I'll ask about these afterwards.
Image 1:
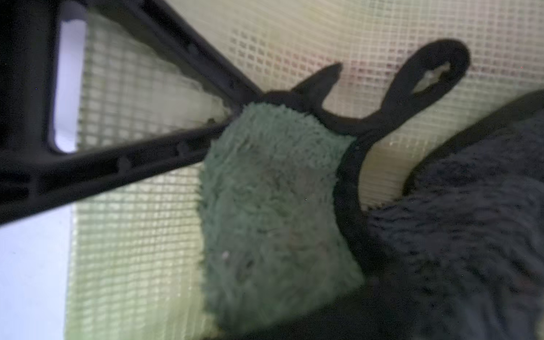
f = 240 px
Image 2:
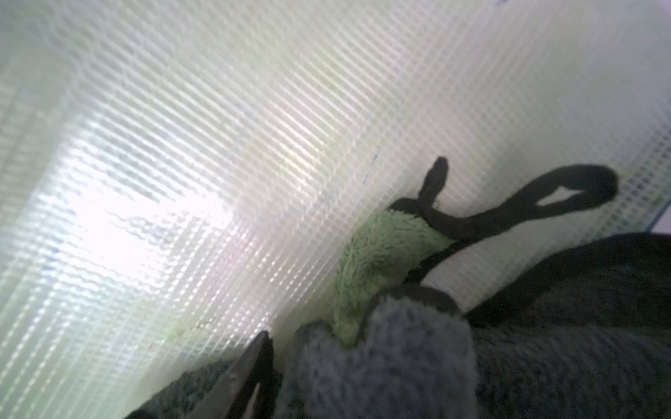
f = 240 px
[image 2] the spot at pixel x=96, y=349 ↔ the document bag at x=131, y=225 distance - 5.0 cm
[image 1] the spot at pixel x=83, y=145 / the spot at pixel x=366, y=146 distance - 8.9 cm
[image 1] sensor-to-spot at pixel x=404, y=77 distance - 8.8 cm
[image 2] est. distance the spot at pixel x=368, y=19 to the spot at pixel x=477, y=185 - 7.5 cm
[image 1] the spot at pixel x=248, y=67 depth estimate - 9.1 cm
